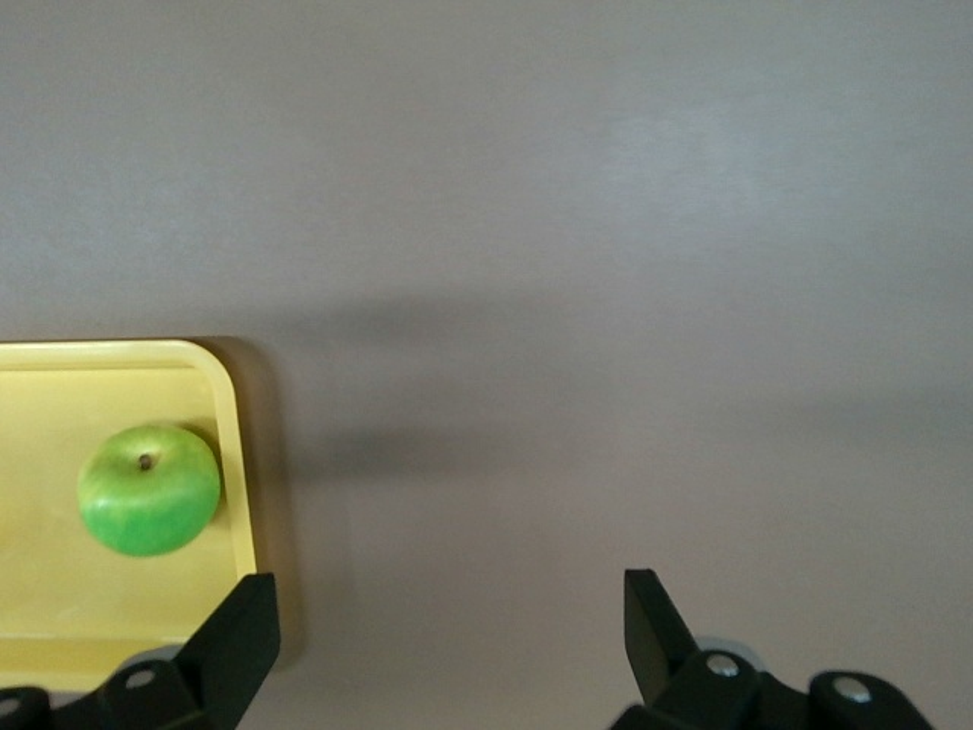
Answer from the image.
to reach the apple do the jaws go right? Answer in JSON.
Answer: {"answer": false}
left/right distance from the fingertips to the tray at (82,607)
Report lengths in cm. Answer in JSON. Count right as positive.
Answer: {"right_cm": -30}
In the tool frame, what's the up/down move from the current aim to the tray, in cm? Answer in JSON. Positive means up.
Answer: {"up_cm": -16}
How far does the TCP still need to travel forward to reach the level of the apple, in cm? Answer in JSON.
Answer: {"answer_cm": 19}
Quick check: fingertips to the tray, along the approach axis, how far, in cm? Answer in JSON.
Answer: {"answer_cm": 27}
